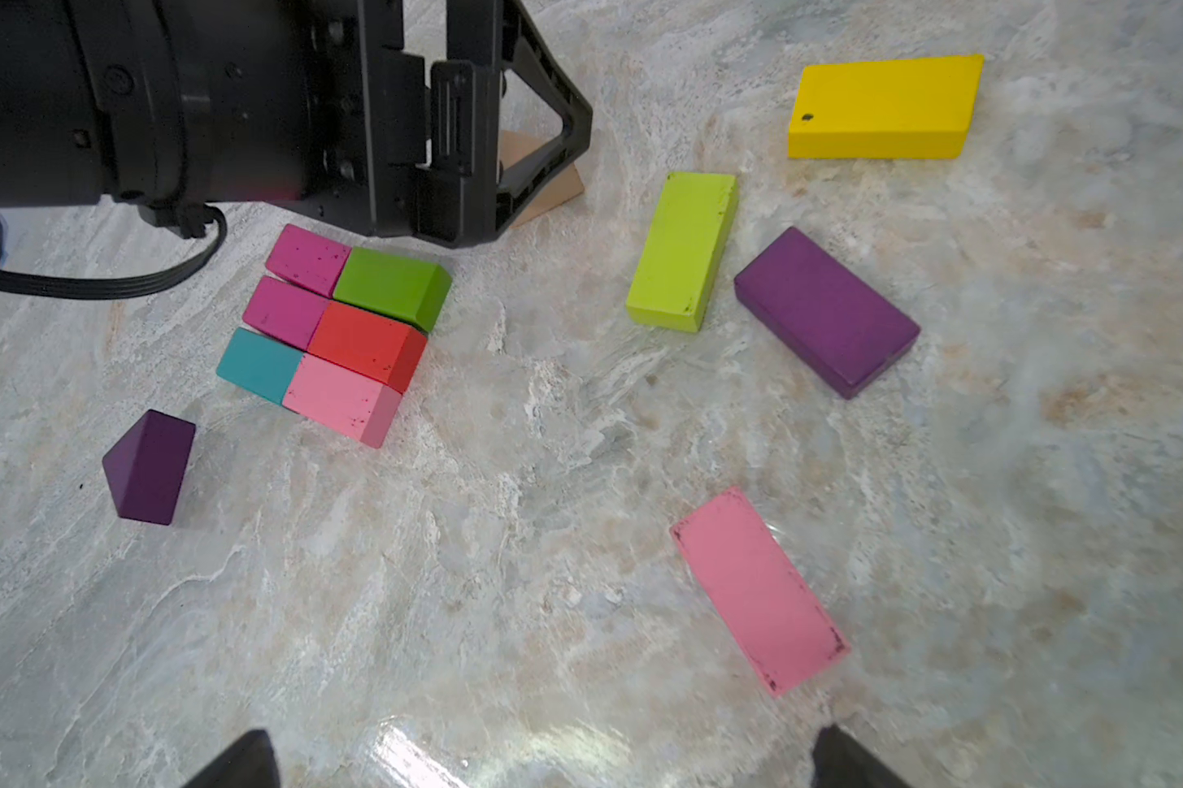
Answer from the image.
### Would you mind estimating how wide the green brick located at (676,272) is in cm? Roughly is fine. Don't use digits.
three centimetres

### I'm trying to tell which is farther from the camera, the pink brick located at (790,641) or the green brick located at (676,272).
the green brick

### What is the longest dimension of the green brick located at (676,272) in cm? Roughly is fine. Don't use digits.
six centimetres

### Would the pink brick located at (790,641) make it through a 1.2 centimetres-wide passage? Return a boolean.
false

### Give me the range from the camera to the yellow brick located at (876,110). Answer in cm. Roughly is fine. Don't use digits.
twenty-one centimetres

